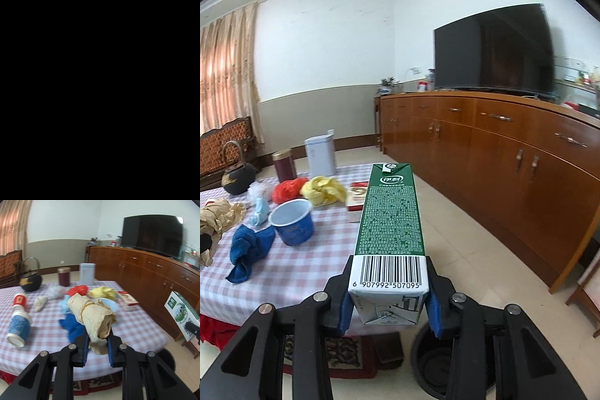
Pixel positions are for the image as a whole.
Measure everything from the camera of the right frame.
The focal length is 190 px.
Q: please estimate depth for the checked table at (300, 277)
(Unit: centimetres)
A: 22.3 centimetres
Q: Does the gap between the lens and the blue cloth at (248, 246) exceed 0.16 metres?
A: Yes
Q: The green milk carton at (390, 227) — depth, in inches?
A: 4.2 inches
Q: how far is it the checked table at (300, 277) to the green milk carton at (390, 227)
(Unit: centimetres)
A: 20.0 centimetres
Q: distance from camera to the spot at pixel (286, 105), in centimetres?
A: 204.6 centimetres
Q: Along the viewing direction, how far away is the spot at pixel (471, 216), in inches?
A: 45.4 inches
